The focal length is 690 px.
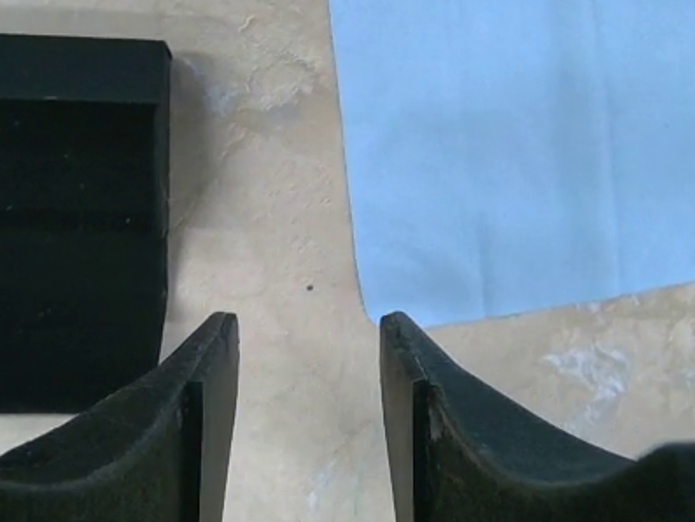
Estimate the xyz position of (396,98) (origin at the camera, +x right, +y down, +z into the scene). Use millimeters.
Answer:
(15, -50, 213)

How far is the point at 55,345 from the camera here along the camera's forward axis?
8.13 inches

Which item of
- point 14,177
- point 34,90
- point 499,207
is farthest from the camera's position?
point 499,207

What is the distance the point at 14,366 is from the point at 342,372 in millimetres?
102

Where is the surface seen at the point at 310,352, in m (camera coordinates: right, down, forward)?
(-0.012, 0.030, 0.222)

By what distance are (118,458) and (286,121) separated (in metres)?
0.152

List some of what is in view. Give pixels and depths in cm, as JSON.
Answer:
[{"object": "pale blue cloth", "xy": [540, 88], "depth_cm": 21.9}]

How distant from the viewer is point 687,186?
0.232 meters

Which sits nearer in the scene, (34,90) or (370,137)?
(34,90)

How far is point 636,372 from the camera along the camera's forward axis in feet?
0.786

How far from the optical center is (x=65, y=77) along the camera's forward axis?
0.170m

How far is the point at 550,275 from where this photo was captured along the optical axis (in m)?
0.230

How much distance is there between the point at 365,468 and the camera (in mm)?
231

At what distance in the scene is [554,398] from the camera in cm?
23.7

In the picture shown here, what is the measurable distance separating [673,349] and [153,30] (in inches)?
7.87

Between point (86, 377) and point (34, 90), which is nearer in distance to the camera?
point (34, 90)

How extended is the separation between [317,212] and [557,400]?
4.10 inches

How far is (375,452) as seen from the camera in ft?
0.756
